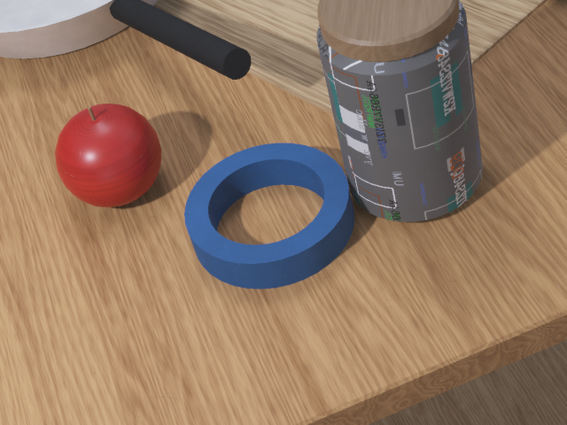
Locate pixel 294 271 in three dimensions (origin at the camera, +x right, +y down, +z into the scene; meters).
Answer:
(0.007, 0.036, 0.741)

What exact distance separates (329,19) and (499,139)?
0.579ft

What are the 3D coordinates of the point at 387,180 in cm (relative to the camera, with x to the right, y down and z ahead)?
(6.3, -2.0, 73.4)

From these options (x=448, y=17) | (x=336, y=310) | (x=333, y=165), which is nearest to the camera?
(x=448, y=17)

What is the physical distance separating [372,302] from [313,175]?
0.343ft

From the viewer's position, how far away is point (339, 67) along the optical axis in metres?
0.685

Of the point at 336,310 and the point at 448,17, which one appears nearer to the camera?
the point at 448,17

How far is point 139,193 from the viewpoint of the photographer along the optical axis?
807mm

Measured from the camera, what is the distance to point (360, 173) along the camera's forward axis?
2.448 ft

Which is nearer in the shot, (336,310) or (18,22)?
(336,310)

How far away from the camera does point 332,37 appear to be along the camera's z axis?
67.8cm

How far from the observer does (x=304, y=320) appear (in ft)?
2.383

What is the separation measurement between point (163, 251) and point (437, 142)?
0.650ft

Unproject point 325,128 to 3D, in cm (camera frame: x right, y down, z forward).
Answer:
(2.9, -5.9, 84.3)

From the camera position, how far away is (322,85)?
2.860ft

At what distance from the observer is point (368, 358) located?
69.7cm

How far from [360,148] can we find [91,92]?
0.281m

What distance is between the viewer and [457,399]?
1.640 m

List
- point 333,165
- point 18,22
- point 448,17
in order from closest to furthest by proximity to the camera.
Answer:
point 448,17
point 333,165
point 18,22

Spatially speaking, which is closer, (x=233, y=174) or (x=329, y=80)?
(x=329, y=80)

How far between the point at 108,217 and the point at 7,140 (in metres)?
0.132

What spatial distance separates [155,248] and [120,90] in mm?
175

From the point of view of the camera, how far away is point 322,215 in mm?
750
